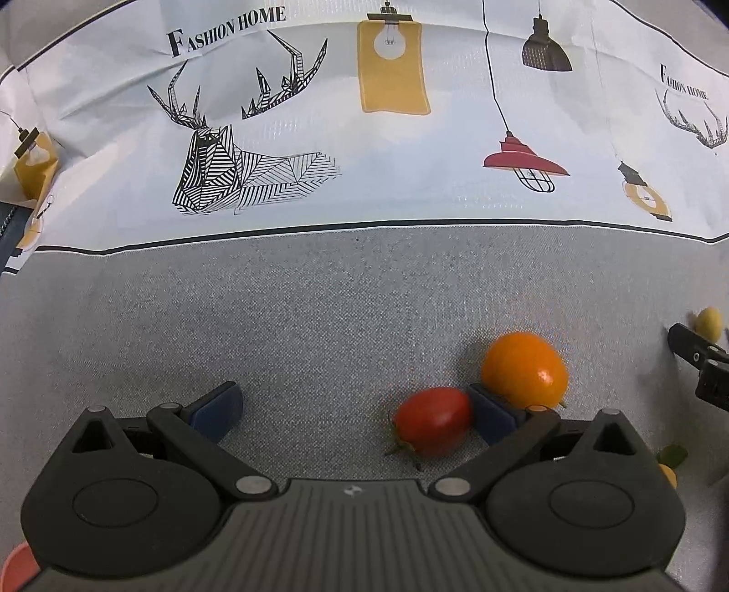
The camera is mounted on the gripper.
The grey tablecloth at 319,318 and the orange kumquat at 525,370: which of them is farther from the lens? The grey tablecloth
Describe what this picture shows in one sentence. A black gripper reaches over a grey cloth with a printed white border, with small red, orange and yellow fruits lying on it.
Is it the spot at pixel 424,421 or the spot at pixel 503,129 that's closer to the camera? The spot at pixel 424,421
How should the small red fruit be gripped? Gently, without squashing it.
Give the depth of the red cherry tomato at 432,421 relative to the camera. 11.9 centimetres
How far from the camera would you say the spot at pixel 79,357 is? 15.3 centimetres
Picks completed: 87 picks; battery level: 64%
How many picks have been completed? 87 picks
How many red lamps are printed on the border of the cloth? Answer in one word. One
